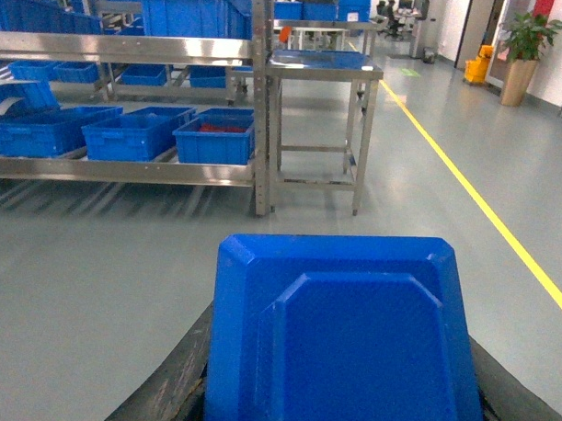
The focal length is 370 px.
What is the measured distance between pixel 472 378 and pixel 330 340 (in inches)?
1.10

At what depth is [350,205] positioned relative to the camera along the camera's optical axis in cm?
222.5

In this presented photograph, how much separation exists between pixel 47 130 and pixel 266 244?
6.994 ft

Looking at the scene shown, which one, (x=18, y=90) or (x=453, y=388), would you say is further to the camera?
(x=18, y=90)

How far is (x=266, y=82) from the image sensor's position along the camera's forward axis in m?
1.758

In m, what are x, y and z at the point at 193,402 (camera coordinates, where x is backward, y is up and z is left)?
(-0.062, -0.032, 0.015)

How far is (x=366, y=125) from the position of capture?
1824 millimetres

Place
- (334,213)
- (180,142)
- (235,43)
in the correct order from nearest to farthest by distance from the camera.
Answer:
1. (235,43)
2. (180,142)
3. (334,213)

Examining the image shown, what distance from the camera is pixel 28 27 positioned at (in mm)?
1667

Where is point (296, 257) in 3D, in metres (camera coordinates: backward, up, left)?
(-0.067, -0.009, -0.003)

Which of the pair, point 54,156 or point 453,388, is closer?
point 453,388

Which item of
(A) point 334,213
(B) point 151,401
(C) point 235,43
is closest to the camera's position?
(B) point 151,401

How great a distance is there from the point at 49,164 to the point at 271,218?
3.674ft

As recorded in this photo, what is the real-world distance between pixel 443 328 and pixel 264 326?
3.1 centimetres

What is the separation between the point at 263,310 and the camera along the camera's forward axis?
0.066 m

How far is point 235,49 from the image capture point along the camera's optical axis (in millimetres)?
1499

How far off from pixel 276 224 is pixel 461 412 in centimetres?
195.9

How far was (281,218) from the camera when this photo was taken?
2082mm

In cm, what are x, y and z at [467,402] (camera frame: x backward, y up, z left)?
(-6.4, -3.4, -3.3)

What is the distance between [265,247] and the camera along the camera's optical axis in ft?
0.220

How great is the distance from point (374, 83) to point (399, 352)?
1.822m

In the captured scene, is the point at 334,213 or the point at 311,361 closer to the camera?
the point at 311,361

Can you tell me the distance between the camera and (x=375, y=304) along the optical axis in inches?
2.49
